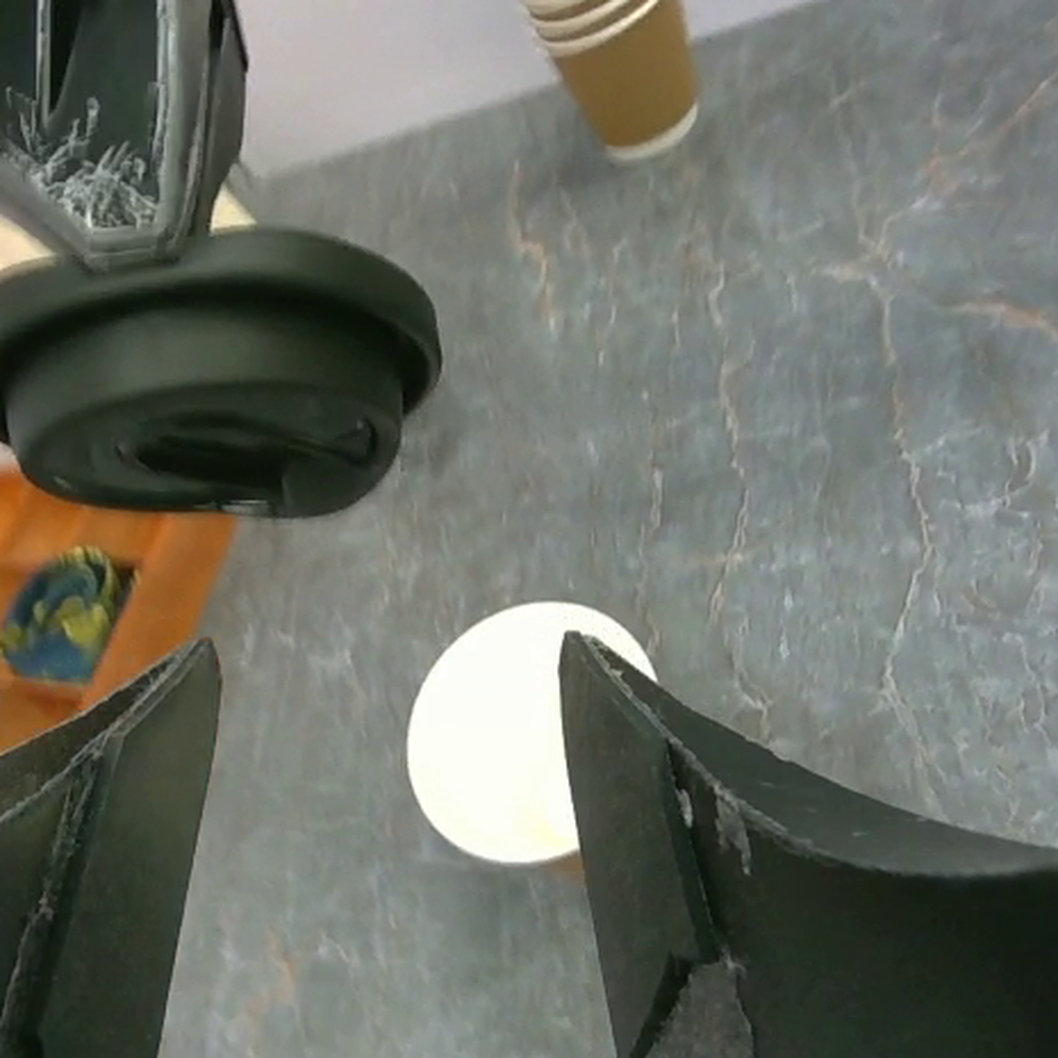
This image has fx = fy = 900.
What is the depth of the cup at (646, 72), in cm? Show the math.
True size ≈ 7.1 cm
Edge pixels: (573, 94), (691, 59)
Size in the image = √((691 - 573)² + (94 - 59)²) = 123 px
Distance = focal length × true size / size in the image = 900 × 7.1 / 123 = 52.0 cm
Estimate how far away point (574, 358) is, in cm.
50.0
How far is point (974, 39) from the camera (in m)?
0.47
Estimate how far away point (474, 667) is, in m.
0.31
